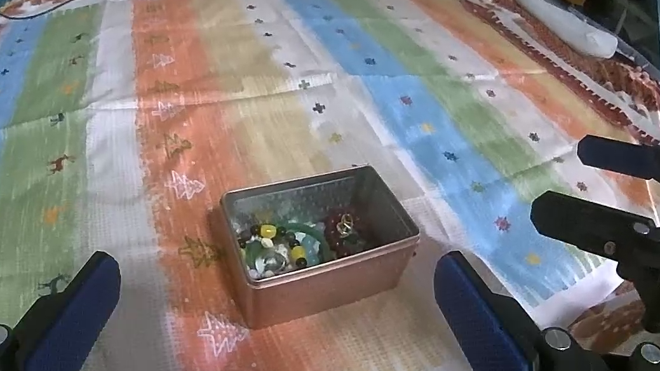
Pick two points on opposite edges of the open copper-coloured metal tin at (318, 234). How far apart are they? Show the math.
Actual size ≈ 11.3 cm
Edges: (304, 177), (337, 307)
Apparent size = √((337 − 304)² + (307 − 177)²) = 134 px
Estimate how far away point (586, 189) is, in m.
0.430
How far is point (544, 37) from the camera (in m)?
0.861
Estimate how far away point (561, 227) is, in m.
0.117
